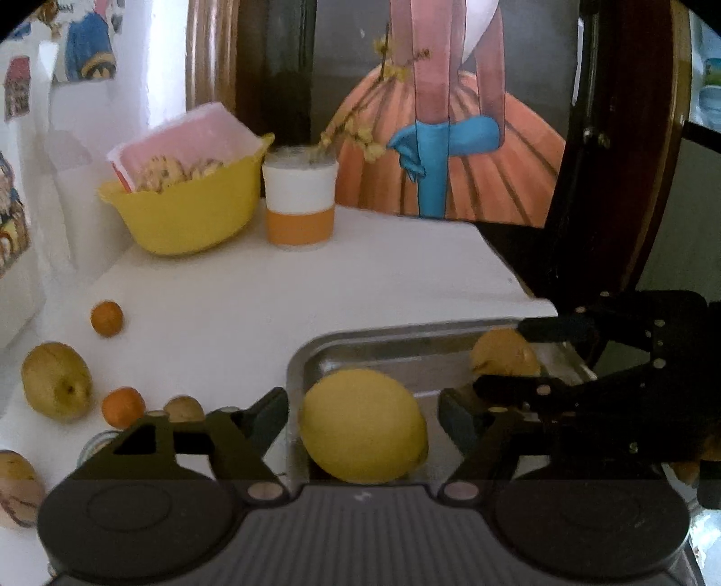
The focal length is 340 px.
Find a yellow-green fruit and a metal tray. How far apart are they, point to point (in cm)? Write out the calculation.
Yellow-green fruit: at (361, 422), depth ≈ 12.8 cm
Metal tray: at (429, 359), depth ≈ 23.2 cm
Offset across the image ≈ 4.9 cm
Depth offset = 23.2 − 12.8 = 10.4 cm
Straight-line distance = √(offset across the image² + depth offset²) = √(4.9² + 10.4²) = 11.5 cm
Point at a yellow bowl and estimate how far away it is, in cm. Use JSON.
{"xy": [196, 214], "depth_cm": 29.3}
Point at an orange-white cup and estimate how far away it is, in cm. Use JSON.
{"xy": [298, 186], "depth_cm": 31.8}
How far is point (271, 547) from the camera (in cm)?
4.3
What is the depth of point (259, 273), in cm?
31.8
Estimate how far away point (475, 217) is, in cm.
74.0
